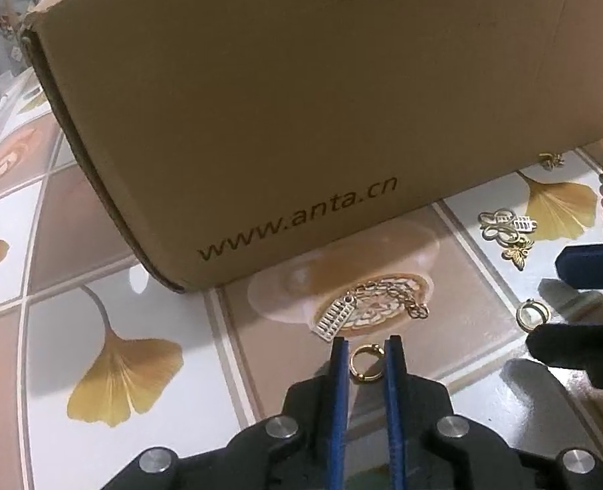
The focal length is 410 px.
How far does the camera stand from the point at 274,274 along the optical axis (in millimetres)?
158

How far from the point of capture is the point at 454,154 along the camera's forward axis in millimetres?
149

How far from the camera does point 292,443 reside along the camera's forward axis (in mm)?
77

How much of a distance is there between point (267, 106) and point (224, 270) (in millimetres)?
67

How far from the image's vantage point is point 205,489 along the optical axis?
0.223ft

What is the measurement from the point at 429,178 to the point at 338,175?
1.67 inches

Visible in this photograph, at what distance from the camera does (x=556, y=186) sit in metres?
0.17

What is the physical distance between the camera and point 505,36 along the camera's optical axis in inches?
4.35

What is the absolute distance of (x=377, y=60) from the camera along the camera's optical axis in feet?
0.34

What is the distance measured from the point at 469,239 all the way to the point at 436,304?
0.03m

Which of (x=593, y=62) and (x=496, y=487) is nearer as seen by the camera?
(x=496, y=487)

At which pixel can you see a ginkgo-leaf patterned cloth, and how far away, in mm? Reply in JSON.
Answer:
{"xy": [125, 371], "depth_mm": 139}

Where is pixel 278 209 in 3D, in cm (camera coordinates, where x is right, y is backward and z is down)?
(-0.8, -13.8, -1.2)

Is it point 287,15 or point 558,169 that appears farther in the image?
point 558,169

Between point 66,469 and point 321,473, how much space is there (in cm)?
10.8

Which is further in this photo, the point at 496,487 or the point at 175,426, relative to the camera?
the point at 175,426

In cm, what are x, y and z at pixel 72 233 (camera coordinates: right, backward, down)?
(-12.0, -19.0, -0.6)

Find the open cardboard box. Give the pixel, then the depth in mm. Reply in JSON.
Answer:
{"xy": [358, 112], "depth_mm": 117}

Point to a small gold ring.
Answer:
(365, 364)

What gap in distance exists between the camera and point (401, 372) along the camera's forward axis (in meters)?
0.10
